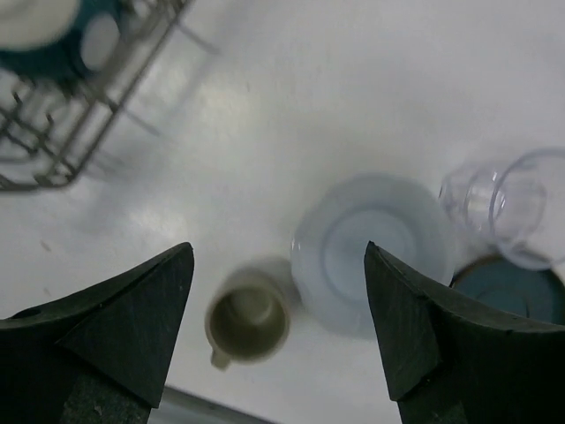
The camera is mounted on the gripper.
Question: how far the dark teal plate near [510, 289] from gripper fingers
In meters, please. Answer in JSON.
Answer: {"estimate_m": 0.295}

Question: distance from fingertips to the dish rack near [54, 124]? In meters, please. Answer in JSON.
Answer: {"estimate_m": 0.255}

